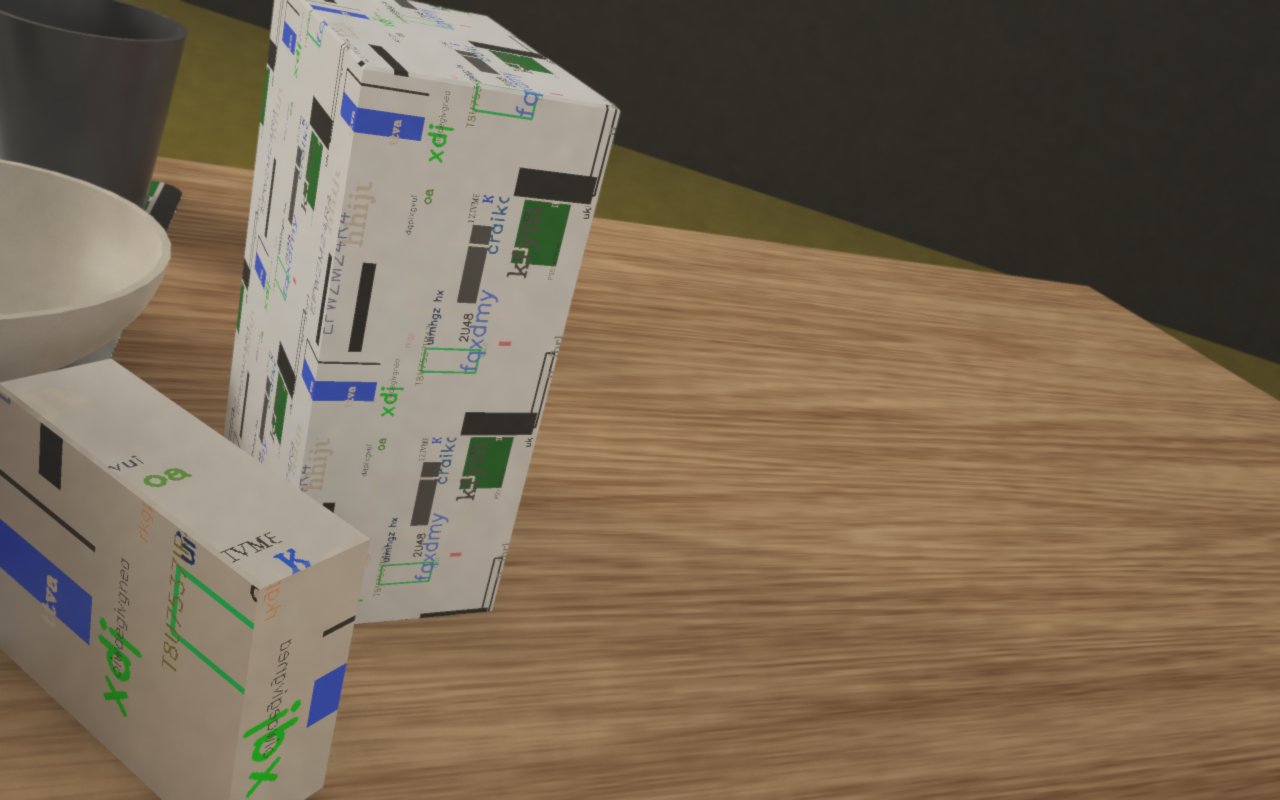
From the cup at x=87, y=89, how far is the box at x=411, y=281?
287 millimetres
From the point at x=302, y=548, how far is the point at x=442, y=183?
91 millimetres
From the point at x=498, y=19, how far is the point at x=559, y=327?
3540 millimetres
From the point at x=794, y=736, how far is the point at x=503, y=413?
127 millimetres
